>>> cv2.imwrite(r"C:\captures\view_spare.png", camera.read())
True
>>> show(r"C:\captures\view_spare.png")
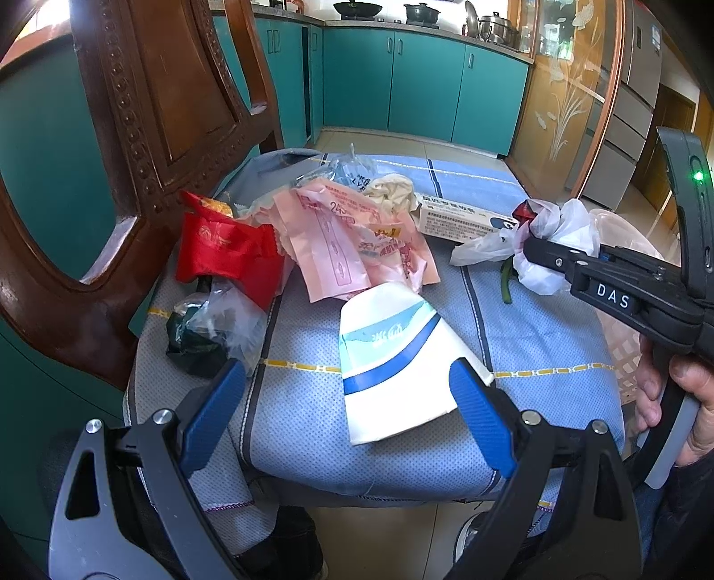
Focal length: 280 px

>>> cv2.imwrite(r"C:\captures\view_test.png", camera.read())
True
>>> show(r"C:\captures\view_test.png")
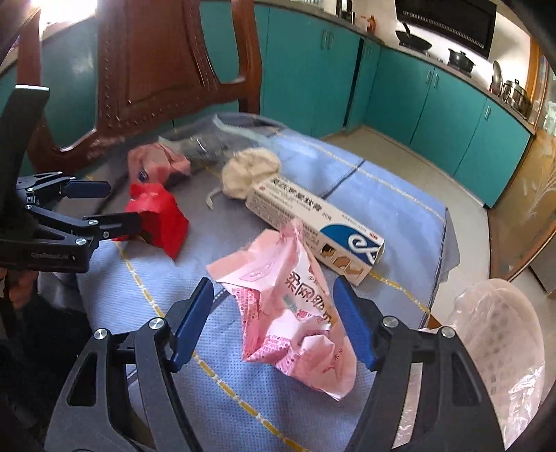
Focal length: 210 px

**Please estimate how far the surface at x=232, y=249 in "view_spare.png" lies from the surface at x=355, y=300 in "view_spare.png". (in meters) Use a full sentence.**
The distance from the surface at x=232, y=249 in "view_spare.png" to the surface at x=355, y=300 in "view_spare.png" is 0.081 metres.

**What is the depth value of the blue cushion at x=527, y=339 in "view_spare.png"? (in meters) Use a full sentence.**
The depth of the blue cushion at x=527, y=339 in "view_spare.png" is 0.187 metres.

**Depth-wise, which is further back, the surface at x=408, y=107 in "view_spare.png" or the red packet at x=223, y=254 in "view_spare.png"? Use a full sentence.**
Between the surface at x=408, y=107 in "view_spare.png" and the red packet at x=223, y=254 in "view_spare.png", the one lying at greater depth is the surface at x=408, y=107 in "view_spare.png".

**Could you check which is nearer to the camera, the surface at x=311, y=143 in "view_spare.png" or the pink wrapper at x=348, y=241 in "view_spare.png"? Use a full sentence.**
In the depth comparison of the surface at x=311, y=143 in "view_spare.png" and the pink wrapper at x=348, y=241 in "view_spare.png", the closer one is the pink wrapper at x=348, y=241 in "view_spare.png".

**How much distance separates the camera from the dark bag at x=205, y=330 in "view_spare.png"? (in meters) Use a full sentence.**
The distance between the lens and the dark bag at x=205, y=330 in "view_spare.png" is 0.139 metres.

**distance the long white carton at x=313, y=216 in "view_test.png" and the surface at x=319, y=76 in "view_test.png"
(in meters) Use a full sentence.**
Between the long white carton at x=313, y=216 in "view_test.png" and the surface at x=319, y=76 in "view_test.png", the distance is 0.971 metres.

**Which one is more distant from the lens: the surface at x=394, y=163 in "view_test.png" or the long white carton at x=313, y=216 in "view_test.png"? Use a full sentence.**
Of the surface at x=394, y=163 in "view_test.png" and the long white carton at x=313, y=216 in "view_test.png", the more remote from the camera is the surface at x=394, y=163 in "view_test.png".

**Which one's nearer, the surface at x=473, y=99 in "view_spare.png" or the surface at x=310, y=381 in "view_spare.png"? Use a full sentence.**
When the surface at x=473, y=99 in "view_spare.png" and the surface at x=310, y=381 in "view_spare.png" are compared by distance to the camera, the closer is the surface at x=310, y=381 in "view_spare.png".

